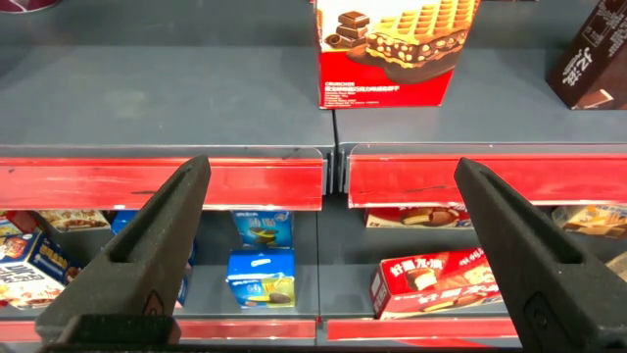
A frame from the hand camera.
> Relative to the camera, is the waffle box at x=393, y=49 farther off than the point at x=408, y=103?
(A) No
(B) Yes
A
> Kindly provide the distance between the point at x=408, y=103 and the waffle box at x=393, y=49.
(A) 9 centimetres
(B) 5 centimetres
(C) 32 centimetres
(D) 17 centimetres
B
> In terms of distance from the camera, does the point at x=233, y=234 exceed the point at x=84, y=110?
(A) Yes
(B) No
A
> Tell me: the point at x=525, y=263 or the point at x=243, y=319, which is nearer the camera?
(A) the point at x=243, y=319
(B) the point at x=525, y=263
B
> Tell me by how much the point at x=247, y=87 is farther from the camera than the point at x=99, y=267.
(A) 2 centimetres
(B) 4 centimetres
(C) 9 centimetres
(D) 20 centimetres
D
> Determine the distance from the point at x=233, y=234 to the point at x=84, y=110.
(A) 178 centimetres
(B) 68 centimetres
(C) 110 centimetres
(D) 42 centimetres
D
